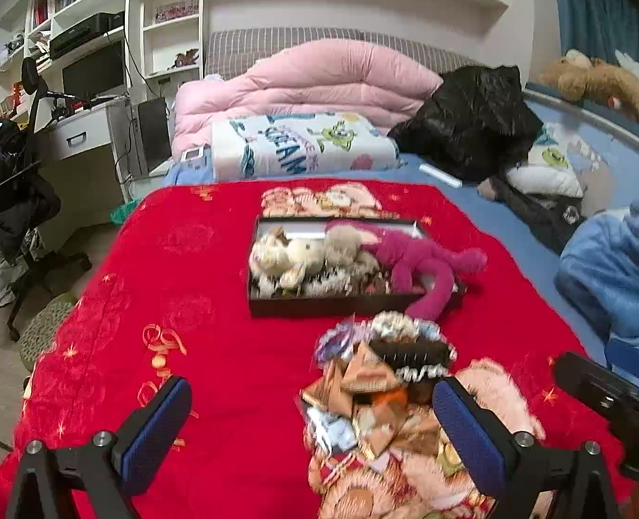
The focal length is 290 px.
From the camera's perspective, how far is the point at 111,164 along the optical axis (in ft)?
3.373

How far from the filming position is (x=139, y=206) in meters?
0.627

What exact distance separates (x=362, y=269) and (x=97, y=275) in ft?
1.597

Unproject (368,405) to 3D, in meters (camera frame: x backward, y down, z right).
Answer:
(-0.250, 0.141, 0.049)

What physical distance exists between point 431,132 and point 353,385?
0.920m

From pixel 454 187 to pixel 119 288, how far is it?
97.3 centimetres

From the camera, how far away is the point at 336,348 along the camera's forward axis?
295 mm

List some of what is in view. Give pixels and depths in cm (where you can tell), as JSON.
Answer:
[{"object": "folded pink duvet", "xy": [312, 80], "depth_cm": 102.3}, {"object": "monitor", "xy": [94, 73]}, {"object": "bed", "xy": [475, 216]}, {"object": "red teddy-bear blanket", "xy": [218, 347], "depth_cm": 32.0}, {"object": "cartoon-print pillow", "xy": [298, 146], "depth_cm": 80.1}]

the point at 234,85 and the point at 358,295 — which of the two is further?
the point at 234,85

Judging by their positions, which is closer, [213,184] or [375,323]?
[375,323]

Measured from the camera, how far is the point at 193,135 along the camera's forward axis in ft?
3.296

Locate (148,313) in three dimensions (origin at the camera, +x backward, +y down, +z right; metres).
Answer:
(-0.355, 0.071, -0.246)

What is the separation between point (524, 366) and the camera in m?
0.307

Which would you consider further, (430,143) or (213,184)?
(430,143)

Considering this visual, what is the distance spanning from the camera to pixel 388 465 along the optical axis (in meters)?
0.210

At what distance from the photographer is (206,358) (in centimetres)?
30.4

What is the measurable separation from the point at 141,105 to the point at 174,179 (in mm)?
571

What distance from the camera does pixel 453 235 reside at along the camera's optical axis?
0.578 m
